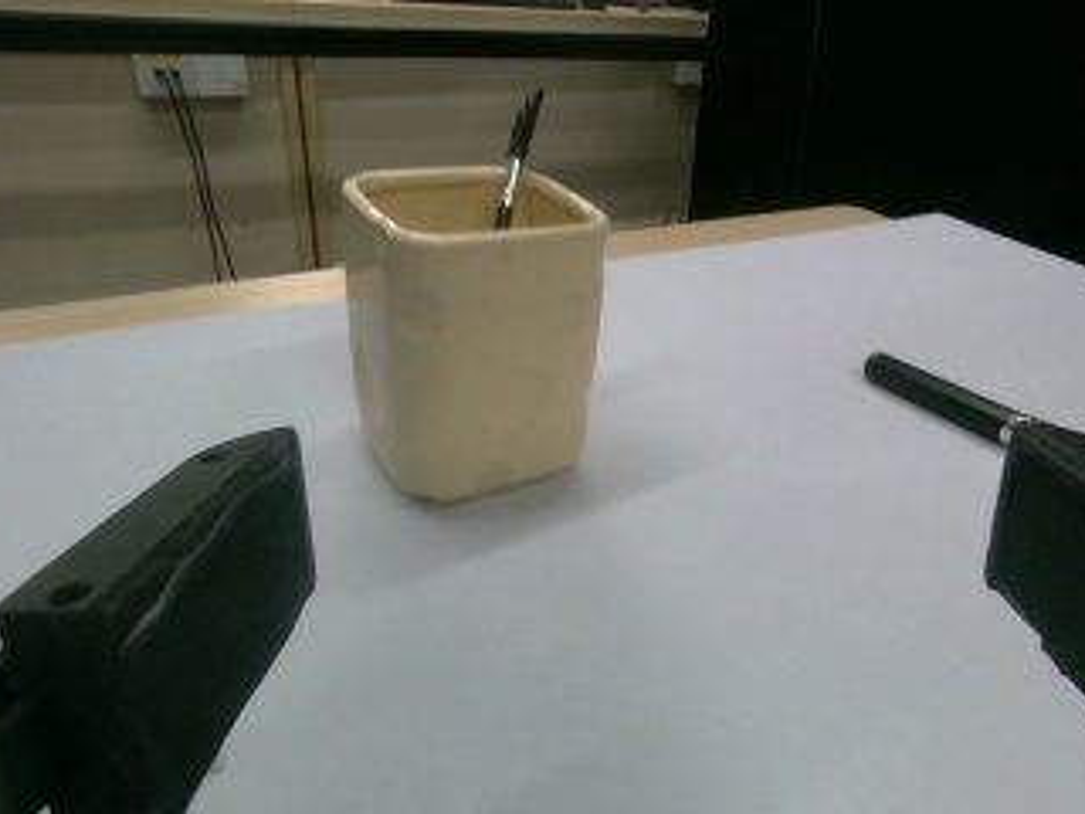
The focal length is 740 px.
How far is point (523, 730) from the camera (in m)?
0.21
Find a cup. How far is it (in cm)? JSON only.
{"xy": [472, 296], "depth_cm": 23.8}
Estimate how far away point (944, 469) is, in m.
0.34
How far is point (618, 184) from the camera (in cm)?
188.1
